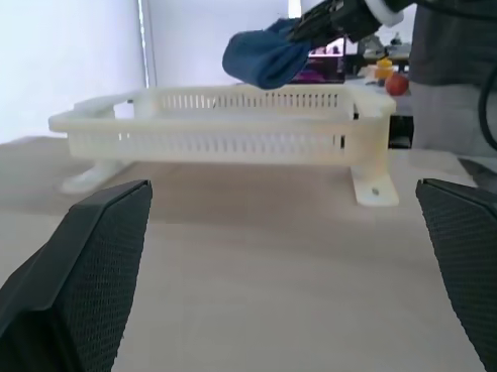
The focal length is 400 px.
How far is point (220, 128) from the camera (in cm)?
36.2
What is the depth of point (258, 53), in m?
0.417
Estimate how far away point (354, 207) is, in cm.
40.4
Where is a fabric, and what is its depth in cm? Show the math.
Pixel: (261, 57)
Endpoints: (258, 30), (277, 87)
Span in the image = √((277 − 258)² + (87 − 30)²) = 60 px
Actual span ≈ 6.4 cm
Depth = focal length × actual span / span in the image = 400 × 6.4 / 60 = 42.7 cm
